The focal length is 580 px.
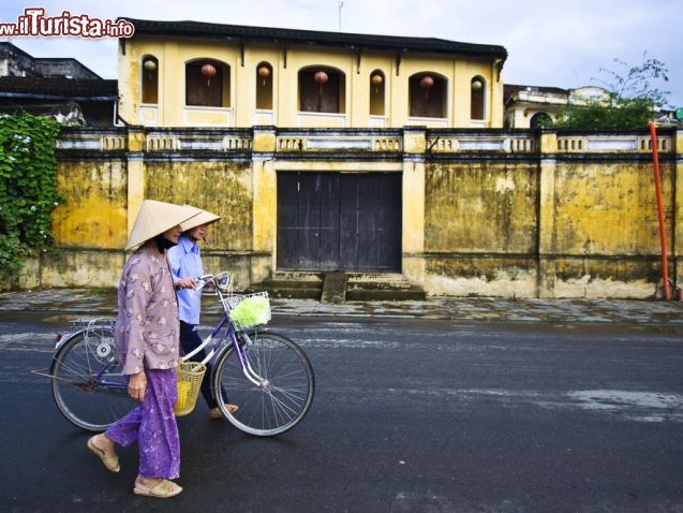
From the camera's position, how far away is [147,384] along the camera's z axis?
144 inches

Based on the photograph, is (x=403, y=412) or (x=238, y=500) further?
(x=403, y=412)

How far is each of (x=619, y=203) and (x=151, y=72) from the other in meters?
15.5

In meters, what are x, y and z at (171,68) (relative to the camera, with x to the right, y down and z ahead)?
(-5.78, -6.39, 19.87)

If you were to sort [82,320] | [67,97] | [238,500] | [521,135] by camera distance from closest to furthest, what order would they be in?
[238,500] < [82,320] < [521,135] < [67,97]

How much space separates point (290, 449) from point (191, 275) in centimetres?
180

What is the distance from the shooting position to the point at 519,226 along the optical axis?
14416mm

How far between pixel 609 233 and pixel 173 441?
13109mm

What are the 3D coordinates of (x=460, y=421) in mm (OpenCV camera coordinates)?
(1007, 1391, 4874)

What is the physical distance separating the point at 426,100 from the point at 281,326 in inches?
557

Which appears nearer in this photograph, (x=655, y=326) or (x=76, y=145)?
(x=655, y=326)

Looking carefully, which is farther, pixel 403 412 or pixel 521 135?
pixel 521 135

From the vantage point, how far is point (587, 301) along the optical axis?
1374cm

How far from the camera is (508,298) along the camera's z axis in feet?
46.5

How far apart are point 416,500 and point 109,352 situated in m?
2.58

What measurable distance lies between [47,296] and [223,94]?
9970mm

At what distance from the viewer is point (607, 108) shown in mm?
19357

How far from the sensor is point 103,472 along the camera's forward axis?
391 cm

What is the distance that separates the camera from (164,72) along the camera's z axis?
1985cm

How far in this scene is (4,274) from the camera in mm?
14742

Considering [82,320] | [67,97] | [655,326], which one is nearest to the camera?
[82,320]

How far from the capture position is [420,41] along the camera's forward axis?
20.6 m

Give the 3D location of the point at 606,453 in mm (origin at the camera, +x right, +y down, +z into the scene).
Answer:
(1934, 1436, 4177)
